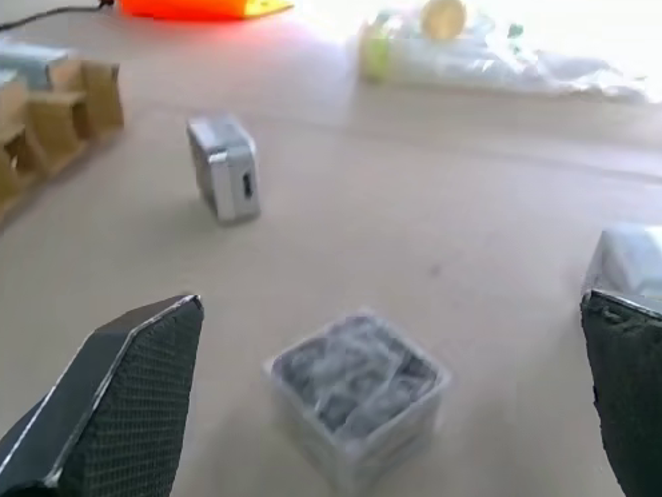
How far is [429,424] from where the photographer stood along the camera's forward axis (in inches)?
5.78

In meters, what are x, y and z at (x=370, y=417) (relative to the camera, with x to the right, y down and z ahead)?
(0.010, 0.044, 0.135)

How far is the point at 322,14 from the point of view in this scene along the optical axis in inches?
22.96

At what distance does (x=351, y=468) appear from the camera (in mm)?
128

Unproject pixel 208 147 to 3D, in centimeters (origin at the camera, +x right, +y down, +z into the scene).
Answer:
(-5.4, -4.4, 23.3)

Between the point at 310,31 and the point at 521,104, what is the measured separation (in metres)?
0.251

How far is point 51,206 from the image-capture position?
0.875 ft

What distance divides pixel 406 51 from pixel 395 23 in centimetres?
3.6

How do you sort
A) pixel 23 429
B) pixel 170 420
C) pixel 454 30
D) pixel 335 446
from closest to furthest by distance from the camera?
pixel 23 429 < pixel 170 420 < pixel 335 446 < pixel 454 30

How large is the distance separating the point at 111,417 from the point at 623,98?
1.311ft

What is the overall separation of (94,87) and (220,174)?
141 millimetres

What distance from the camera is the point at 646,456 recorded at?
0.074 meters

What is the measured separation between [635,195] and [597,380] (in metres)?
0.215

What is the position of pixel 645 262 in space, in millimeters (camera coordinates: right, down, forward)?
(104, 5, 171)

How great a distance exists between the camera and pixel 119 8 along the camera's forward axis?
24.11 inches

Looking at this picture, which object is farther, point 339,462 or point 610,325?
point 339,462

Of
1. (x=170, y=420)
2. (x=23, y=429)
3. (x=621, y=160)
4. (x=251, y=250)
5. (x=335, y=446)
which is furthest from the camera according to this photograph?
(x=621, y=160)

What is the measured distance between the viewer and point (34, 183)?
0.286 m

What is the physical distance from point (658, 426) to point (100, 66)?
1.099 feet

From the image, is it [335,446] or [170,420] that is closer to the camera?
[170,420]

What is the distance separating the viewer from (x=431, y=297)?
206 mm

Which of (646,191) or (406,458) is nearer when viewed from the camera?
(406,458)

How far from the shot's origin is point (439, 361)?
6.89 inches
